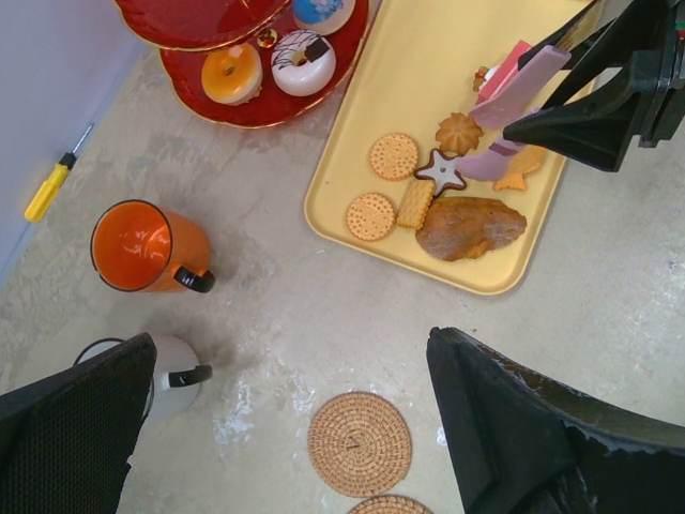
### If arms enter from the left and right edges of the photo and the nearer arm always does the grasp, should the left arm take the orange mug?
yes

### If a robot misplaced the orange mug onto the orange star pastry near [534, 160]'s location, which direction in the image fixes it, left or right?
left

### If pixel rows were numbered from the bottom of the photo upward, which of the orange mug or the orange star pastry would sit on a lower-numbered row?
the orange mug

